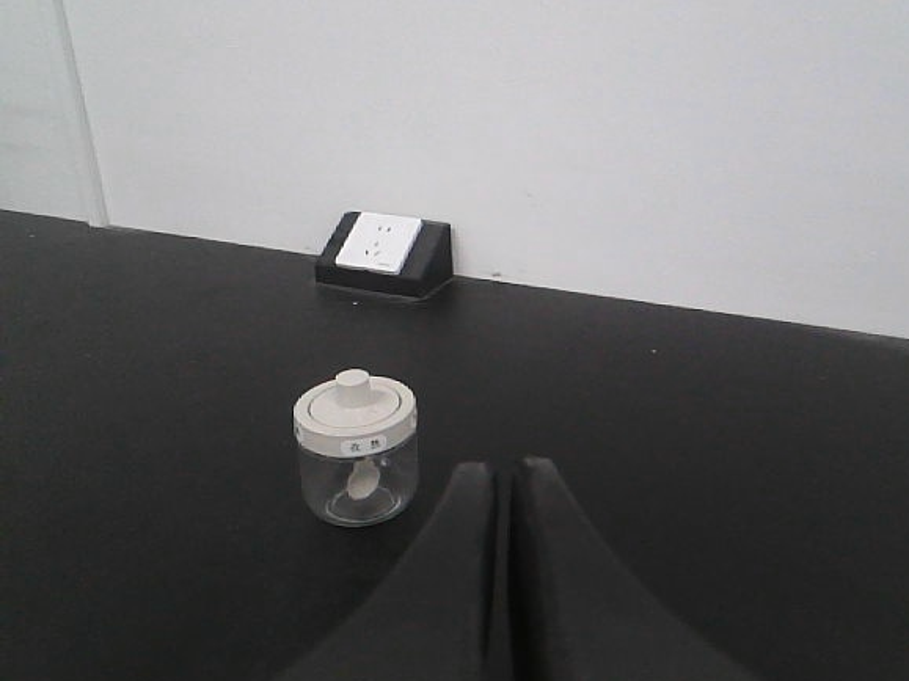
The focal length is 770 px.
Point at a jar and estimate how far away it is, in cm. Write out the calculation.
Location: (357, 419)
Opposite edges: (354, 369), (358, 524)
Size in the image = sqrt((358 - 354)^2 + (524 - 369)^2) = 155 px
Real size: about 10.4 cm
Depth = focal length * real size / size in the image = 770 * 10.4 / 155 = 51.7 cm
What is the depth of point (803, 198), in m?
0.79
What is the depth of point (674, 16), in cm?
76.3
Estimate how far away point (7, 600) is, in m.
0.46
